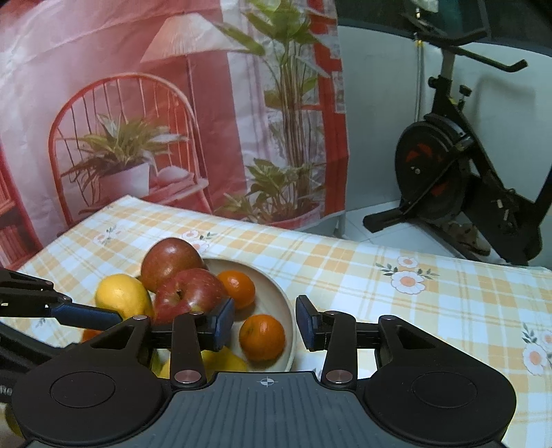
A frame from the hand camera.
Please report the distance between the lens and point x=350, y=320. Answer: 4 inches
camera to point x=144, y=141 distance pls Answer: 22 inches
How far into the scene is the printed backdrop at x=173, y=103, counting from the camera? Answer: 22 inches
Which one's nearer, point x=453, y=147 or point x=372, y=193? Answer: point x=453, y=147
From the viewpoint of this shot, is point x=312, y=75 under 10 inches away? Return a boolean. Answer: false
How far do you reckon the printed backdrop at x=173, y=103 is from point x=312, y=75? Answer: 17 inches
